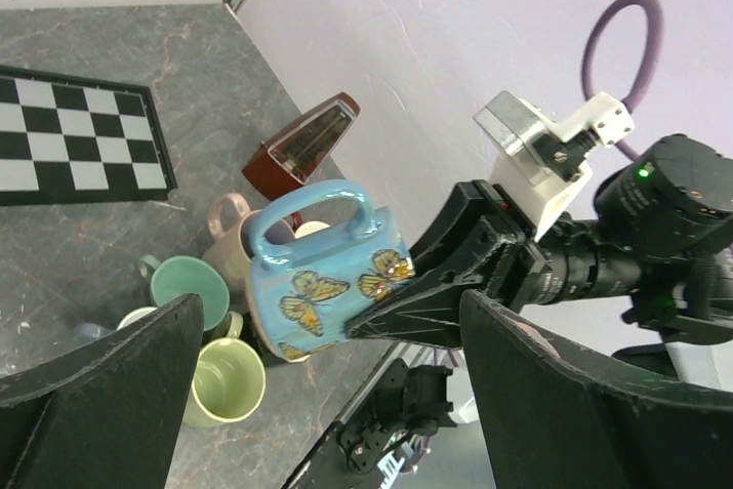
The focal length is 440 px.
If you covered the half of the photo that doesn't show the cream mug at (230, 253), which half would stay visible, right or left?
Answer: Left
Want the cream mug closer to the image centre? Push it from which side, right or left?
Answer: Left
